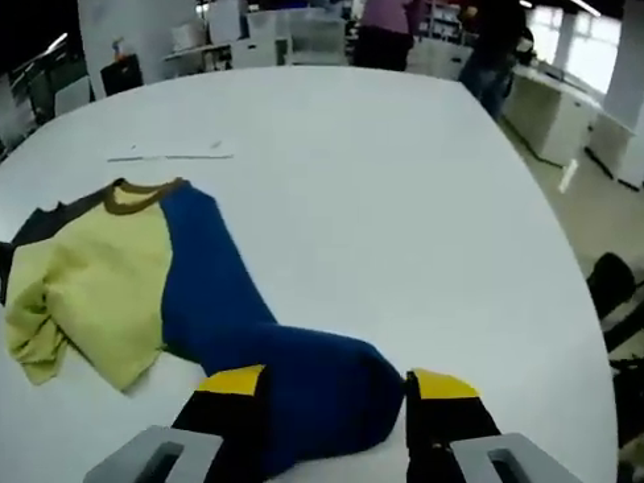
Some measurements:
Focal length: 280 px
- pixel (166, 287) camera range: 20.7 centimeters
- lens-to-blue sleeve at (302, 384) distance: 13.7 centimeters
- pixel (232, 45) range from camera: 175.6 centimeters
